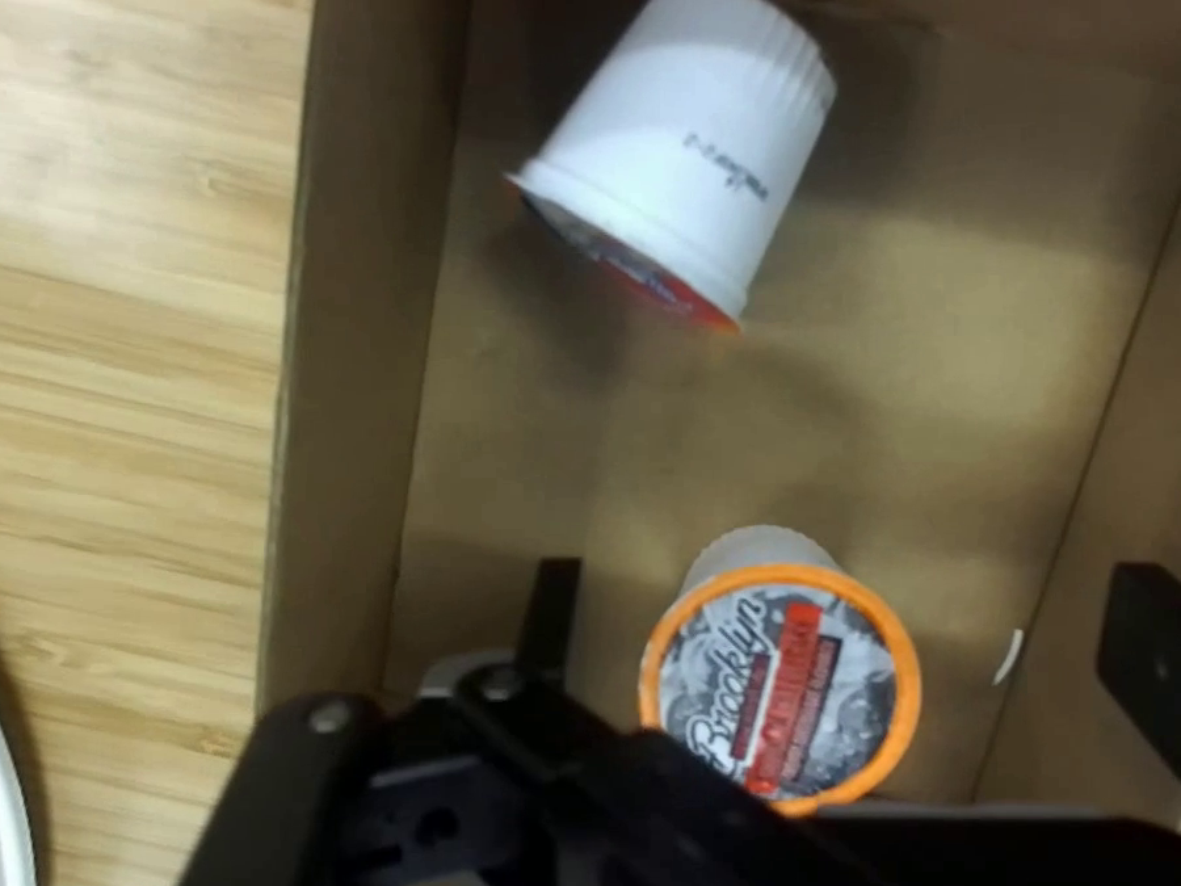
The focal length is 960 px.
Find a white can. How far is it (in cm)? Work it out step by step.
Location: (662, 175)
Edge pixels: (599, 67), (784, 211)
Size in the image = sqrt((784 - 599)^2 + (211 - 67)^2) = 234 px
Real size ≈ 3.7 cm
Distance from the camera = focal length * real size / size in the image = 960 * 3.7 / 234 = 15.2 cm
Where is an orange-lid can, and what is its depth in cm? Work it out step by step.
Location: (778, 660)
Edge pixels: (678, 599), (906, 746)
Size in the image = sqrt((906 - 678)^2 + (746 - 599)^2) = 271 px
Real size ≈ 5.0 cm
Distance from the camera = focal length * real size / size in the image = 960 * 5.0 / 271 = 17.7 cm
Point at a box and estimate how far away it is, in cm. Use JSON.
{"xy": [1122, 343], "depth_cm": 19.8}
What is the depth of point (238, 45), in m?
0.189
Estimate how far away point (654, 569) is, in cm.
21.7
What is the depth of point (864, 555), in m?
0.214
